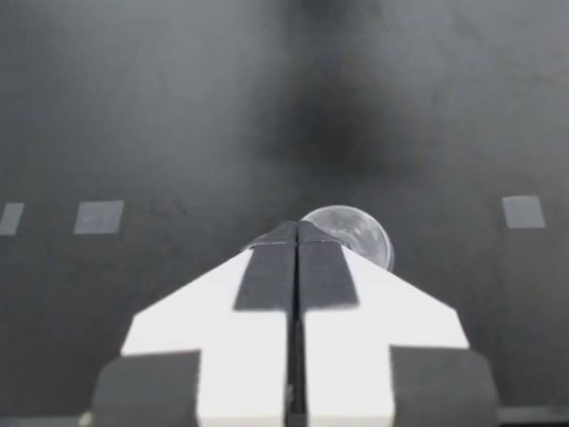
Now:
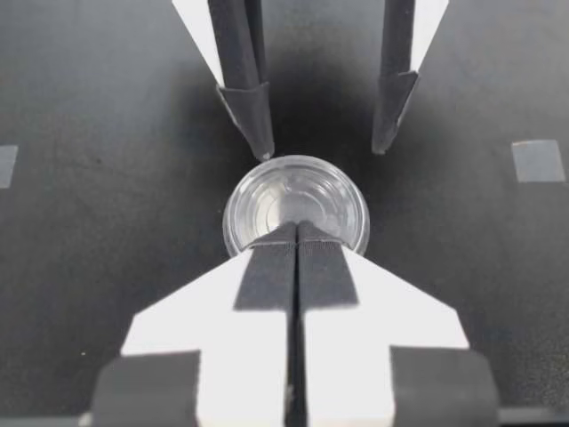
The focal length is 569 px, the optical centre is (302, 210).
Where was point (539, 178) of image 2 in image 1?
[524, 224]
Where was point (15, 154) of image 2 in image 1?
[122, 207]
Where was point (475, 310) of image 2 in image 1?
[476, 324]
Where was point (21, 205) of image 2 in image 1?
[127, 245]
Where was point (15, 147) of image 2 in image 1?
[122, 202]
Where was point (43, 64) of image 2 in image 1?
[141, 140]
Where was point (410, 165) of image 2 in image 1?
[423, 215]
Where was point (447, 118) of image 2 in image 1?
[452, 180]
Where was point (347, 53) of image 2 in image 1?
[373, 131]
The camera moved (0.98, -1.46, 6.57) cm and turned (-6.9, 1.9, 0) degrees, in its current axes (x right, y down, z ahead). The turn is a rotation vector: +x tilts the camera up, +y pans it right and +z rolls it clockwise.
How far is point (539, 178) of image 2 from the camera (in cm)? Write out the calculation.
Match in image 1: (524, 224)
Lens distortion: small
Without the rotation = (524, 224) rotated by (6.9, -1.9, 0) degrees = (503, 156)
Disparity in x = 503 - 539 = -36 px
Pixels from centre = 503 - 302 = 201 px
Depth = (focal length × move right - pixels from centre × move ahead) / disparity = (569 × 0.98 - 201 × 6.57) / (-36) = (557.62 - 1320.57) / (-36) = -762.95 / (-36) = 21.2 cm
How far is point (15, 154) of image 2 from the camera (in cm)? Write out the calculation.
Match in image 1: (122, 207)
Lens distortion: small
Without the rotation = (122, 207) rotated by (6.9, -1.9, 0) degrees = (99, 138)
Disparity in x = 99 - 15 = 84 px
Pixels from centre = 99 - 302 = -203 px
Depth = (focal length × move right - pixels from centre × move ahead) / disparity = (569 × 0.98 - (-203) × 6.57) / 84 = (557.62 - (-1333.71)) / 84 = 1891.33 / 84 = 22.5 cm
